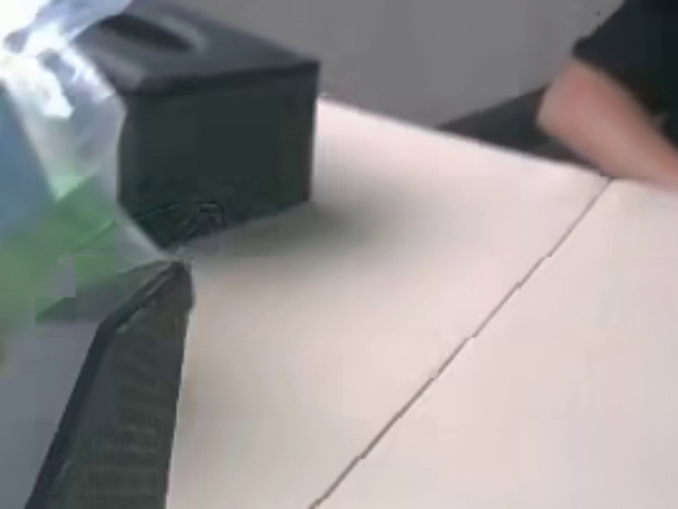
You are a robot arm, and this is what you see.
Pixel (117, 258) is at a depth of 389 mm.
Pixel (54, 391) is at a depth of 72 mm.
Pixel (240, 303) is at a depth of 472 mm.
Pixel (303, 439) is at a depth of 384 mm.
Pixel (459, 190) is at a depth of 619 mm.
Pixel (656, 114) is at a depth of 954 mm.
